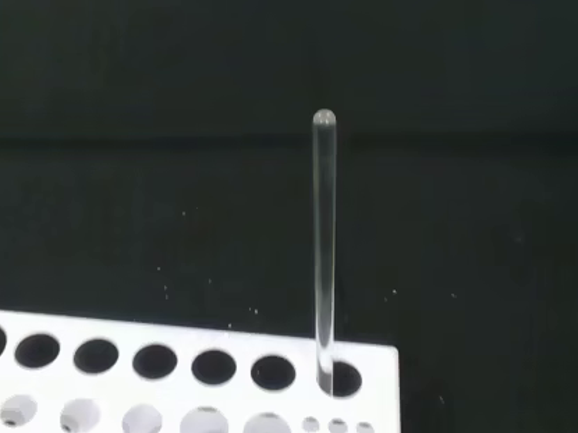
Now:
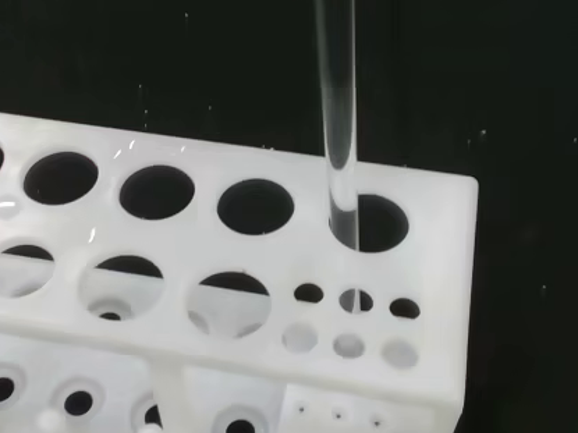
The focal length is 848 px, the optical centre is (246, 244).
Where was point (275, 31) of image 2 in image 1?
[248, 222]
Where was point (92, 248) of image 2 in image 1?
[183, 406]
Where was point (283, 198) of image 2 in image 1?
[287, 365]
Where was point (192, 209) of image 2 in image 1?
[237, 377]
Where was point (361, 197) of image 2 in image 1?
[334, 363]
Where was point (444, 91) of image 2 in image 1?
[368, 262]
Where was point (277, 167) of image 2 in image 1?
[283, 346]
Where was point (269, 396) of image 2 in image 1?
out of view
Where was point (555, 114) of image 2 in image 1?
[441, 276]
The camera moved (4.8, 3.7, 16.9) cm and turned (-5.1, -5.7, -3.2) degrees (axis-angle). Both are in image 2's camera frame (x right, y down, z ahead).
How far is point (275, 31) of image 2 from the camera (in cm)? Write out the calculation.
Same point in image 1: (248, 222)
Lens distortion: small
Corrected for the turn = (248, 222) rotated by (5.1, 5.7, 3.2) degrees = (336, 148)
Shift in y = 148 - 31 = 117 px
Pixels from centre = 148 - 244 = -96 px
Depth = (focal length * move down - pixels from centre * move ahead) / shift = (848 * 3.7 - (-96) * 16.9) / 117 = (3137.6 - (-1622.4)) / 117 = 4760 / 117 = 40.7 cm
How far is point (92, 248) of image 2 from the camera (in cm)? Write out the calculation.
Same point in image 1: (183, 406)
Lens distortion: small
Corrected for the turn = (183, 406) rotated by (5.1, 5.7, 3.2) degrees = (261, 327)
Shift in x = 261 - 92 = 169 px
Pixels from centre = 261 - 246 = 15 px
Depth = (focal length * move right - pixels from centre * move ahead) / shift = (848 * 4.8 - 15 * 16.9) / 169 = (4070.4 - 253.5) / 169 = 3816.9 / 169 = 22.6 cm
